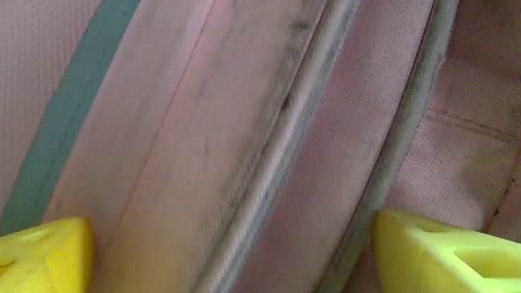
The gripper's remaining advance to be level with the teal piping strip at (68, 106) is 1.5 cm.
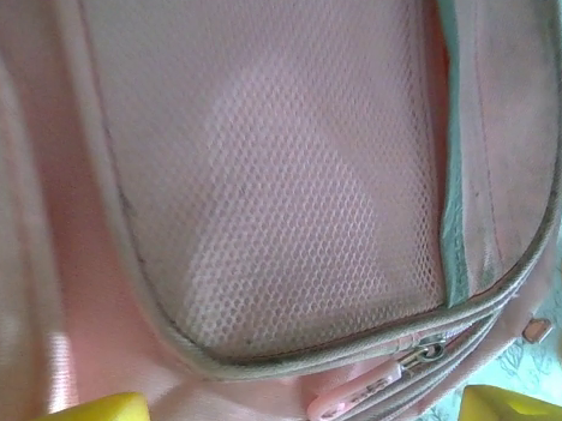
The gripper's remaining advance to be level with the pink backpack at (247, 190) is 3.4 cm.
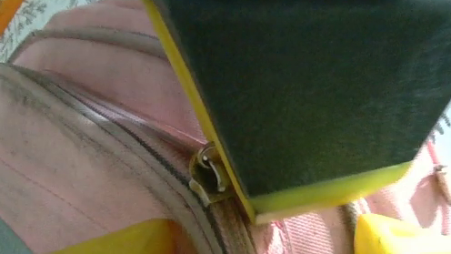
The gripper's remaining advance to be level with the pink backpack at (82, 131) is 2.0 cm.
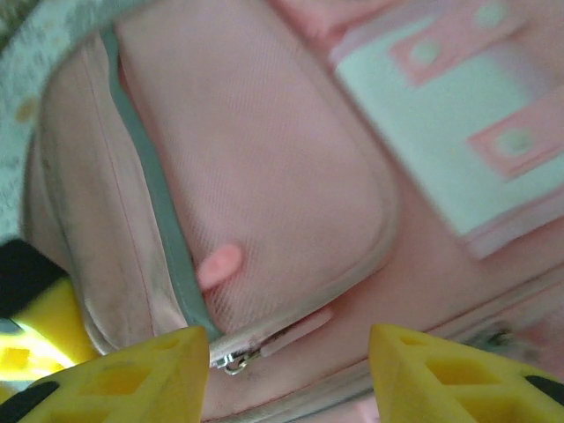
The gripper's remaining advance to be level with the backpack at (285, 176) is 7.1 cm.
